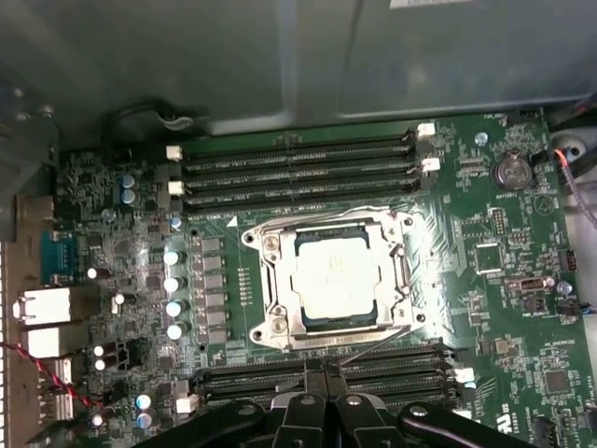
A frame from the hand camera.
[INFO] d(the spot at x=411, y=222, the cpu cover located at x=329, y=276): 0.060 m.
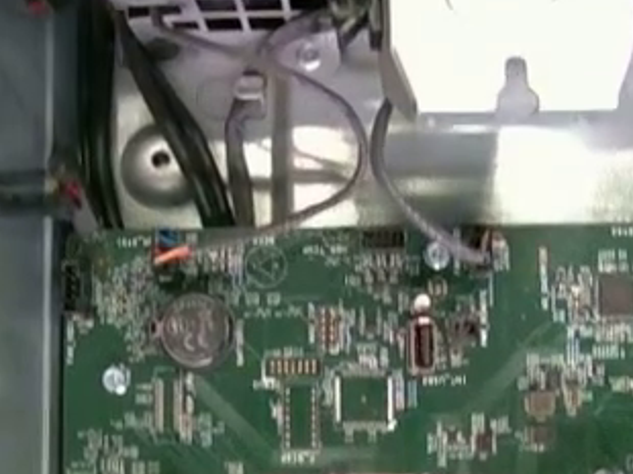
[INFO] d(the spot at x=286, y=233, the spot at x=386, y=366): 0.049 m.
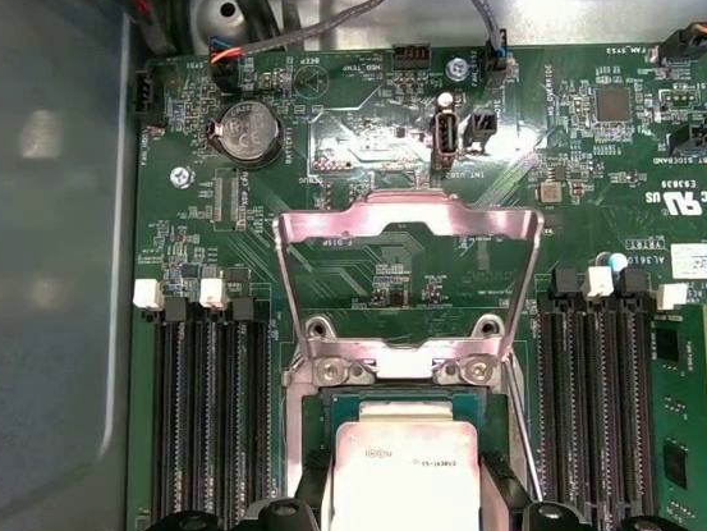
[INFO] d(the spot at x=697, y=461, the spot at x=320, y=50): 0.178 m.
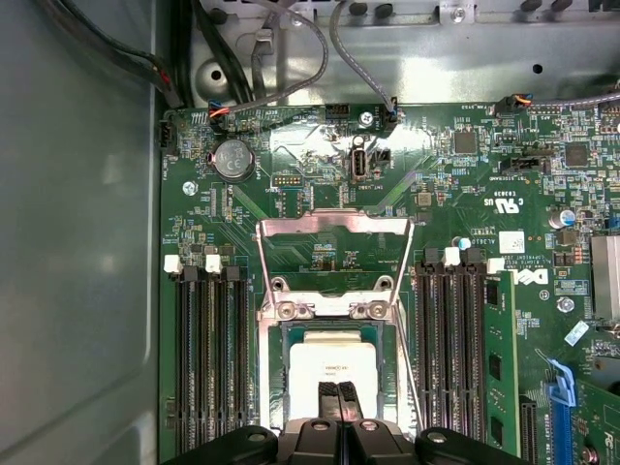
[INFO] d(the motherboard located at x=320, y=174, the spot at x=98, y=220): 0.107 m.
